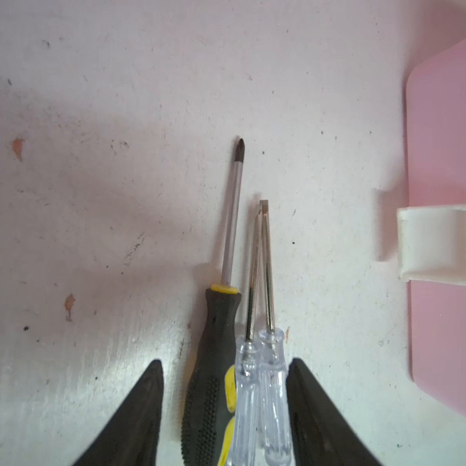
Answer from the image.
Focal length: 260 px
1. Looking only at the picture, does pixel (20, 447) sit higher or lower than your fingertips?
lower
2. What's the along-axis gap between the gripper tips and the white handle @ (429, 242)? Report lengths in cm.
9.1 centimeters
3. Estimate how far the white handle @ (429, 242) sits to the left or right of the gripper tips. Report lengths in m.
right: 0.142 meters
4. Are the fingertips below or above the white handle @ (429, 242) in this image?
below
